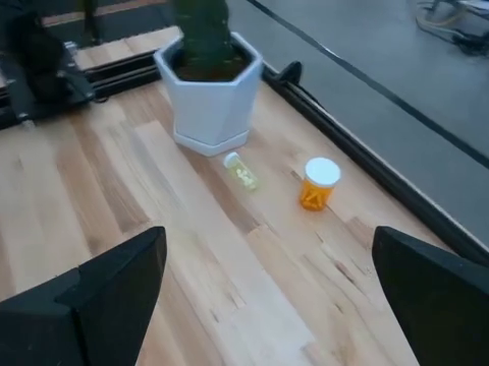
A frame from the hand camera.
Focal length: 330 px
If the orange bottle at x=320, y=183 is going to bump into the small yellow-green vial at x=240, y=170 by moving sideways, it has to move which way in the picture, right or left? left
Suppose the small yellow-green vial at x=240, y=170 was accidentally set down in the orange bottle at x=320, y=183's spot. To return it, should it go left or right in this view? left
